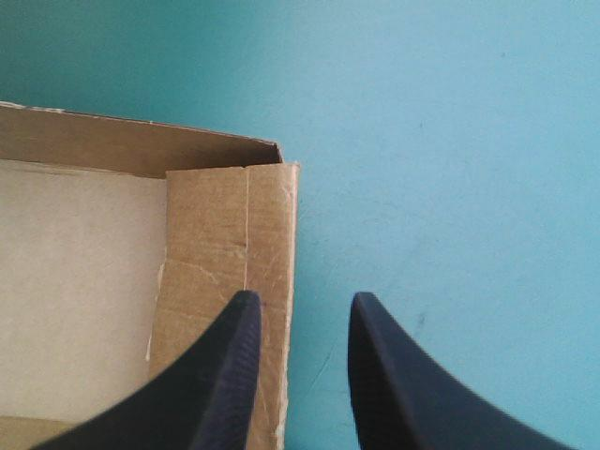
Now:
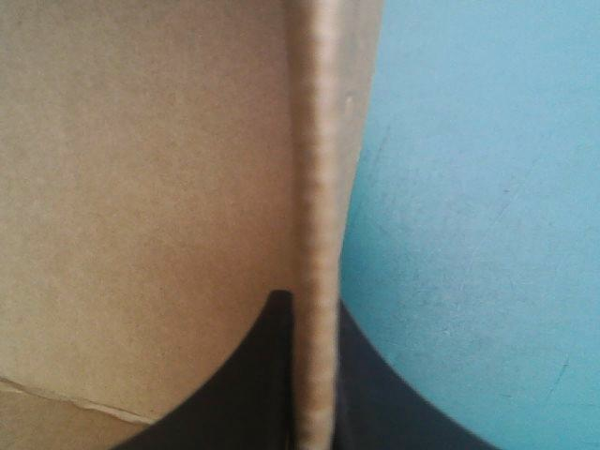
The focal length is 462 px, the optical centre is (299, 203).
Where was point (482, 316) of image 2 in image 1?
hidden
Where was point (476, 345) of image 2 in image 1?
hidden
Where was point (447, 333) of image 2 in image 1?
hidden
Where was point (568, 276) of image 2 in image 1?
[325, 276]
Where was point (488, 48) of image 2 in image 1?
[275, 88]
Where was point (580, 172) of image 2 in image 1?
[339, 193]
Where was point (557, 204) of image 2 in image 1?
[320, 217]
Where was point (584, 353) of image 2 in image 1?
[333, 341]
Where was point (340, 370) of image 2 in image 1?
on the gripper
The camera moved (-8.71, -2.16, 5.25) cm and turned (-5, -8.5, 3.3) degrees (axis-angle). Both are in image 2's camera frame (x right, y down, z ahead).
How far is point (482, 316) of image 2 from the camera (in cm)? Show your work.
Same point in image 1: hidden, so can't triangulate
Depth ≈ 27.5 cm
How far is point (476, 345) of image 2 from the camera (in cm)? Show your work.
Same point in image 1: hidden, so can't triangulate
Depth ≈ 27.4 cm
